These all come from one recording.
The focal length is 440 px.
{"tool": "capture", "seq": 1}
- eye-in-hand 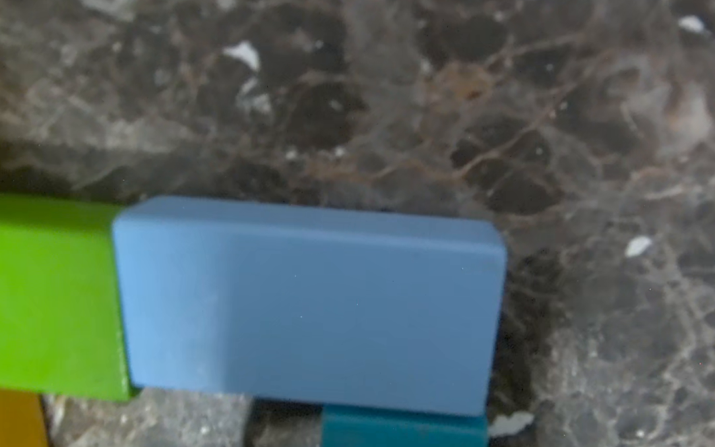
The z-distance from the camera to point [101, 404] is 0.10 m.
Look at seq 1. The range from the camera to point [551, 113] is 0.07 m.
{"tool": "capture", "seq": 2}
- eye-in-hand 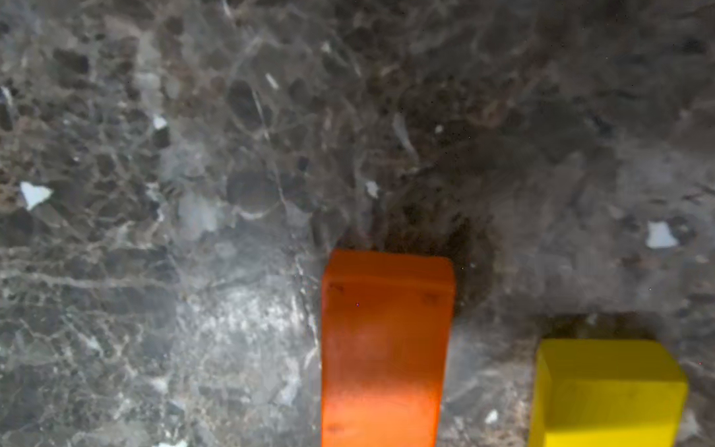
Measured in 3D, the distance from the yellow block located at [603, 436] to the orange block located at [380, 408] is 0.05 m.
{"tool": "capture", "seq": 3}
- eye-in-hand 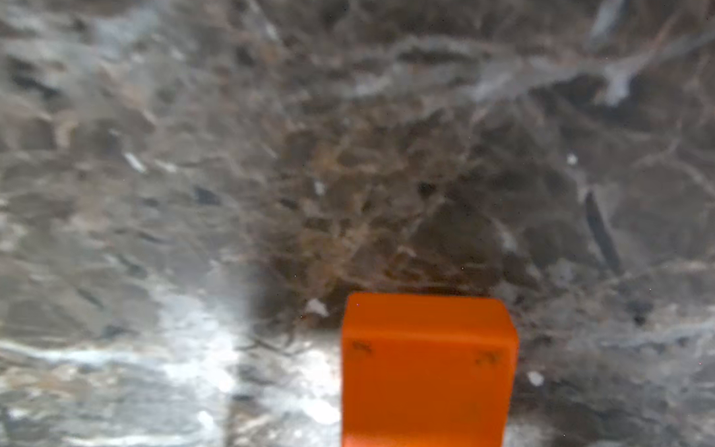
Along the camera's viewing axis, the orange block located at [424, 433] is 0.08 m out.
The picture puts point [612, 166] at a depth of 0.07 m.
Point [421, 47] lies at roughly 0.07 m from the camera.
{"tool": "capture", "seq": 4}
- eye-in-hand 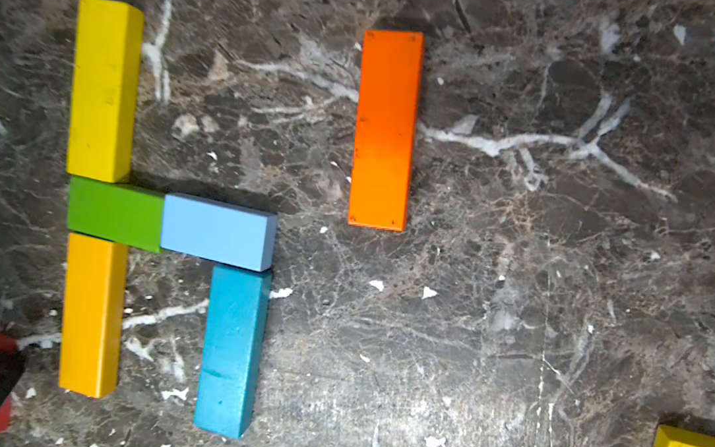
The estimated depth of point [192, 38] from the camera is 0.25 m.
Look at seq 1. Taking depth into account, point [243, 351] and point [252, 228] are 0.02 m apart.
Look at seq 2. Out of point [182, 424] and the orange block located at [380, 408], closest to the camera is the orange block located at [380, 408].
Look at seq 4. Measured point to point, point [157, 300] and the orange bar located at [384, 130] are 0.17 m apart.
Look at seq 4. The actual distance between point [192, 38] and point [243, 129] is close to 0.05 m.
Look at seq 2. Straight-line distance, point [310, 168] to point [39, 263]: 0.08 m.
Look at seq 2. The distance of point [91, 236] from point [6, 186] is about 0.02 m.
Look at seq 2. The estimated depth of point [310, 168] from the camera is 0.10 m.
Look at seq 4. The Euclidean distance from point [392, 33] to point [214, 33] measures 0.10 m.
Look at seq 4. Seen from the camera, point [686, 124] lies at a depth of 0.20 m.
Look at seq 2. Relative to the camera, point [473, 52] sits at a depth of 0.09 m.
